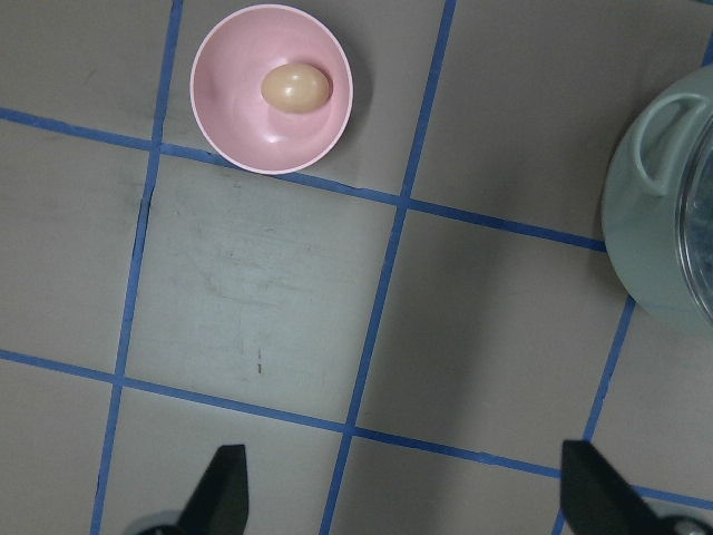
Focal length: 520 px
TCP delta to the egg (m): left by 0.068 / up by 0.183 / forward by 0.305
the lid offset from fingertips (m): right by 0.228 / up by 0.092 / forward by 0.215
